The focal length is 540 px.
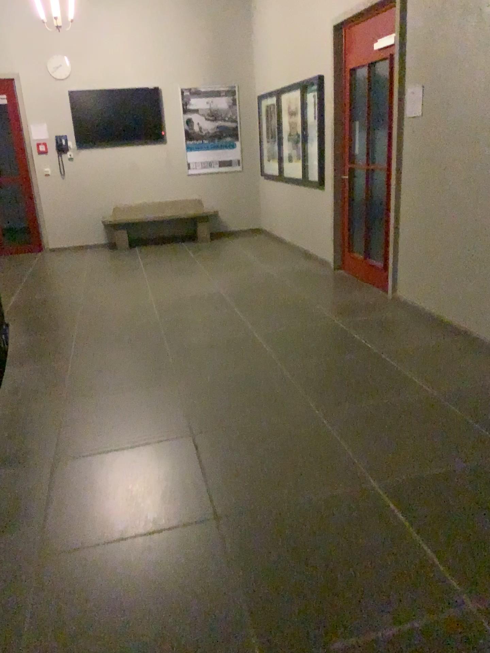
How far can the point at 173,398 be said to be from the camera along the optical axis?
320 cm

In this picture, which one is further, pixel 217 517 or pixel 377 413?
pixel 377 413

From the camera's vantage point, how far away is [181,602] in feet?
5.88

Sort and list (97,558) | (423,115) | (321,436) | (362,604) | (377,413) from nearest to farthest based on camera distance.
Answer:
(362,604) < (97,558) < (321,436) < (377,413) < (423,115)

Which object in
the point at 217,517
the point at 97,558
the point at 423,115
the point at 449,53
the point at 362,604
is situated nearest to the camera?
the point at 362,604

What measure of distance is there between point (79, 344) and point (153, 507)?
218 cm

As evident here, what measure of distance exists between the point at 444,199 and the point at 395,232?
74cm

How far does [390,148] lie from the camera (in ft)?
14.8

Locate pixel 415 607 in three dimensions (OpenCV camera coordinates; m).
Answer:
(0.54, 0.90, 1.69)

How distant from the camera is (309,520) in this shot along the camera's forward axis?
2107 millimetres

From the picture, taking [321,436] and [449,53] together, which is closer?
[321,436]

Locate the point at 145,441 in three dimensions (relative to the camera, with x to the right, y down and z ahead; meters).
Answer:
(-0.50, 0.62, 2.76)

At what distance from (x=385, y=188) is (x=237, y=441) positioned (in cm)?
291

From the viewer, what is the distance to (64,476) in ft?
8.22

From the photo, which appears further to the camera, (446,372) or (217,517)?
(446,372)

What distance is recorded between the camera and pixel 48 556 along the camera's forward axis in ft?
6.60

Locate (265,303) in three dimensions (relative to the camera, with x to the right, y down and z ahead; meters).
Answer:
(0.19, -0.14, 4.81)

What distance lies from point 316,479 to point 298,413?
605 mm

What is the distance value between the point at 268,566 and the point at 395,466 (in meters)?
0.81

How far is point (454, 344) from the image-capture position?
367 centimetres

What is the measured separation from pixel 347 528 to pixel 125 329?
2833mm

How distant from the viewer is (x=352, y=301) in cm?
470

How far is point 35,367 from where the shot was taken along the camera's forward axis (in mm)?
3770
